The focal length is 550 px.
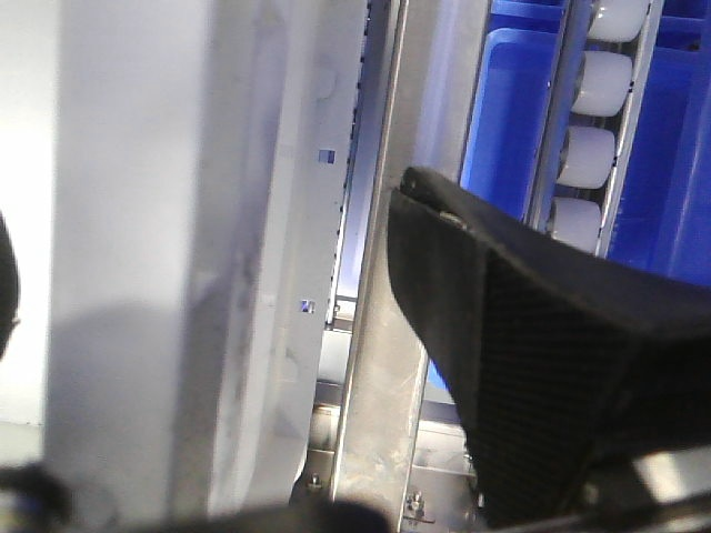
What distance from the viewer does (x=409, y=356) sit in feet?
0.727

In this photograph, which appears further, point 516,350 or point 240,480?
point 240,480

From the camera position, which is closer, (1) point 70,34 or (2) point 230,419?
(1) point 70,34

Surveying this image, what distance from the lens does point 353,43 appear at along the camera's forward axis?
0.861 feet

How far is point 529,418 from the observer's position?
0.077 meters

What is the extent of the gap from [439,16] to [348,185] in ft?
0.379

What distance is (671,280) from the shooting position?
75mm

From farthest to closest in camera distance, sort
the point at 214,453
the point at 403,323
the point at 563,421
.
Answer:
the point at 403,323 > the point at 214,453 > the point at 563,421

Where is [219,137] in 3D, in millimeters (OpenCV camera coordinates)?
(-19, -16, 77)

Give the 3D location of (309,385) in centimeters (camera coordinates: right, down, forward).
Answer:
(-2.4, 7.6, 30.1)

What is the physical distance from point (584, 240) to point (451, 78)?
104mm

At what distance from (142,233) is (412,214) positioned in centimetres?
6.3

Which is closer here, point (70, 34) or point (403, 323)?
point (70, 34)

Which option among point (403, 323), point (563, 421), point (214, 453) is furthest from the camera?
point (403, 323)

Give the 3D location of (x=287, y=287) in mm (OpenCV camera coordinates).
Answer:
(-33, 19, 274)

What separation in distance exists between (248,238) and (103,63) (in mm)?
36

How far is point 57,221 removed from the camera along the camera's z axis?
0.073 m

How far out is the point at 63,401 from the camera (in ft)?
0.249

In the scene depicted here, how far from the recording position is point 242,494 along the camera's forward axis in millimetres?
249

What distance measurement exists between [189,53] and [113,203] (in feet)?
0.072

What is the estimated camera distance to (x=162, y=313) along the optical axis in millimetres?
75

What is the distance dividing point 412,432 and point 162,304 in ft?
0.588

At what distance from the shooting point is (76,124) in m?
0.071
